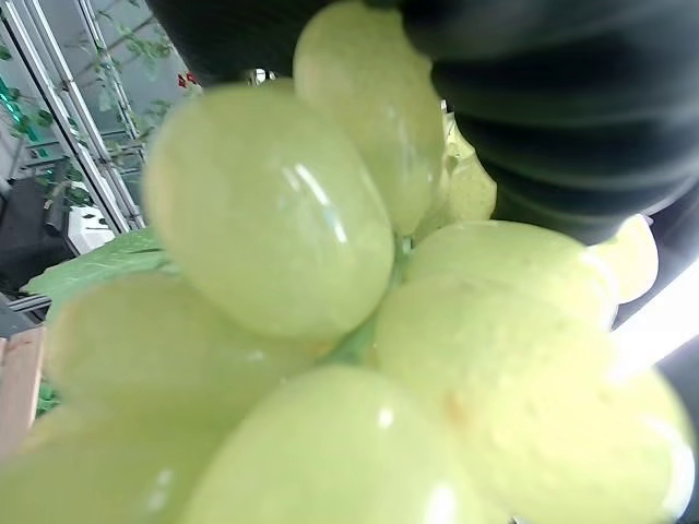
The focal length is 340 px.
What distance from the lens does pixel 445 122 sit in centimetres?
6.5

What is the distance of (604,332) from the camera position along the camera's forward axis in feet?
0.225

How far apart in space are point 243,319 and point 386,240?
1.20 inches

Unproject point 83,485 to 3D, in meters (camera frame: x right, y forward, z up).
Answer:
(-0.051, 0.063, -0.038)

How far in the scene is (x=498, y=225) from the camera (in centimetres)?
7.5

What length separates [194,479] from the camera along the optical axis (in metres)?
0.062

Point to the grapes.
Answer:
(328,329)

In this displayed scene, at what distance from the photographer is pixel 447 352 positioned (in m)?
0.063

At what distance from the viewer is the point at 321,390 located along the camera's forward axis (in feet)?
0.205

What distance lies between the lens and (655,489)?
2.33 inches

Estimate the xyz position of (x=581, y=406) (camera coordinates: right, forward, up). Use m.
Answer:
(0.039, 0.059, -0.022)

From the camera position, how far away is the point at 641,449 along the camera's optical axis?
5.9cm

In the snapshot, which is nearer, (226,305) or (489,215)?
(226,305)

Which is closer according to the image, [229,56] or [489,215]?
[229,56]

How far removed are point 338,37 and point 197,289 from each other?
0.051m

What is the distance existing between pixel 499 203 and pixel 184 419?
78 mm

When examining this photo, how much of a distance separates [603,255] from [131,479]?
0.113 m
